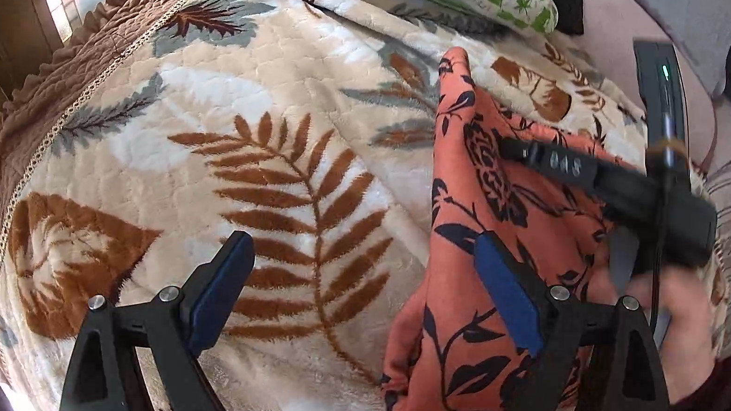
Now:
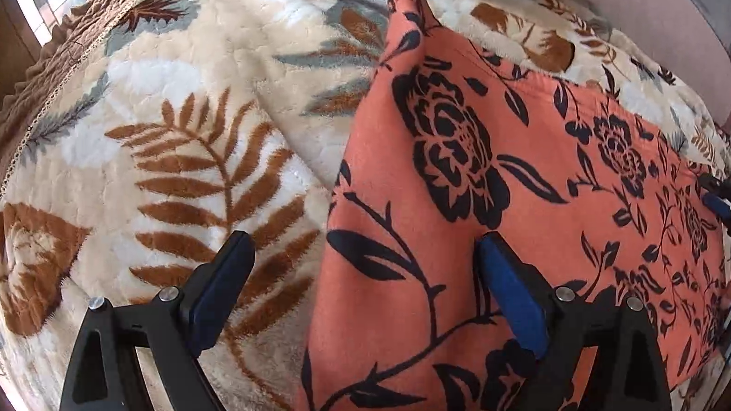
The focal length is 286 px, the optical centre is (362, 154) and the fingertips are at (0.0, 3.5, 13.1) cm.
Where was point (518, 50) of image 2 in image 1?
[528, 102]
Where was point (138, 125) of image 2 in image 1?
[209, 134]
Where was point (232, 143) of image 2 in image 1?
[314, 163]
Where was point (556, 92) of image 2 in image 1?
[554, 138]
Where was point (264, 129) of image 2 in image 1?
[349, 155]
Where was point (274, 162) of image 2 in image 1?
[359, 182]
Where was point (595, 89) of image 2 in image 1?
[584, 136]
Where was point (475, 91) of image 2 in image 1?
[496, 138]
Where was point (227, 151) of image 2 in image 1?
[310, 170]
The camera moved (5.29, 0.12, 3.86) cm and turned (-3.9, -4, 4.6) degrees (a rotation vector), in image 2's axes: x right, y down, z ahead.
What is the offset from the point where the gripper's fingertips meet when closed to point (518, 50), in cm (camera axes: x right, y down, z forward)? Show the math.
In image 1: (528, 102)
Lens distortion: too large to triangulate
Depth by eye ≈ 19.6 cm
Right of the camera ≈ 12.7 cm
Down from the camera ≈ -8.4 cm
Offset = (right, down, depth) - fingertips = (12.7, -8.4, 19.6) - (0.0, 3.5, 13.1) = (12.7, -11.9, 6.5) cm
Between the fingers? no
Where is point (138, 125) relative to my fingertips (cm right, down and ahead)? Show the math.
In image 1: (209, 134)
Lens distortion: too large to triangulate
Depth by eye ≈ 14.5 cm
Right of the camera ≈ -14.7 cm
Down from the camera ≈ -1.9 cm
Offset = (right, down, depth) - fingertips = (-14.7, -1.9, 14.5) - (0.0, 3.5, 13.1) = (-14.7, -5.4, 1.4) cm
Between the fingers? no
